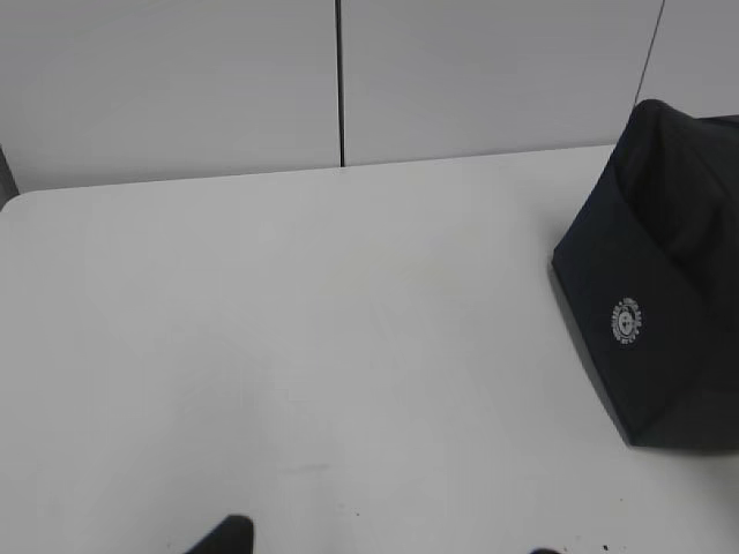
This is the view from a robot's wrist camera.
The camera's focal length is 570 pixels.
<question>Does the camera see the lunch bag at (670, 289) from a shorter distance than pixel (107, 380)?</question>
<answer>Yes</answer>
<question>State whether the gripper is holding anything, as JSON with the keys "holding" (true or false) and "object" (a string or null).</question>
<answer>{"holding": false, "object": null}</answer>
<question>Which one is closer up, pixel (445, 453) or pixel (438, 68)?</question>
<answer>pixel (445, 453)</answer>
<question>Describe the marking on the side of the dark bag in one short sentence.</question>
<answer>It has a small round white logo with a ring of lettering around its centre.</answer>
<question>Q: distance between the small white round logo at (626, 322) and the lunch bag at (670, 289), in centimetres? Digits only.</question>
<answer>5.0</answer>
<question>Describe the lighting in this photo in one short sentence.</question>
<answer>The lighting is soft and fairly even, with only faint shadows on the white table.</answer>
